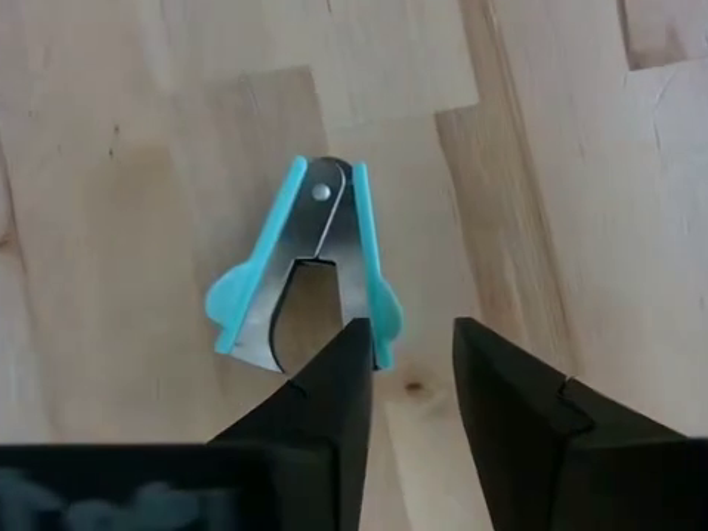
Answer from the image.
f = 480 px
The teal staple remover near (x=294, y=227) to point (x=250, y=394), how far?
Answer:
5 cm
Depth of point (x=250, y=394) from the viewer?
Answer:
14 cm
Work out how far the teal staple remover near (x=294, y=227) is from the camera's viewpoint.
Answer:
12 cm
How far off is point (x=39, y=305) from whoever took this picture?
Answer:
14 cm
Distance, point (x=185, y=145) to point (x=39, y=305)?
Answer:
6 cm
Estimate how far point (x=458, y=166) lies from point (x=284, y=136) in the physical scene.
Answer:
5 cm
